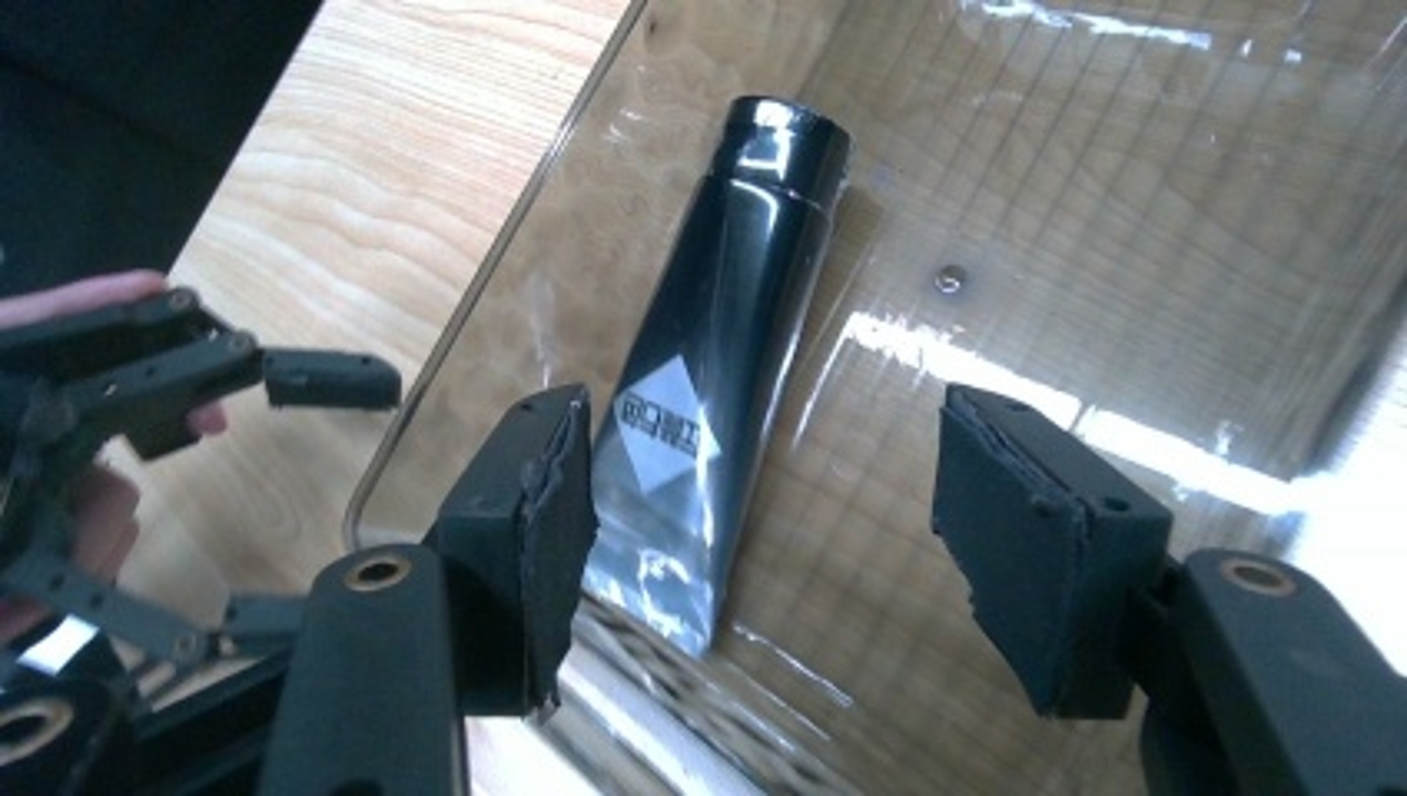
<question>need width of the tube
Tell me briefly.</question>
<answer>Somewhere near 4.2 centimeters.</answer>
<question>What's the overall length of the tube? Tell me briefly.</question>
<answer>Estimated 14.3 centimeters.</answer>
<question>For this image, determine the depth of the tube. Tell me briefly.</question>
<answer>Maybe 19.2 centimeters.</answer>
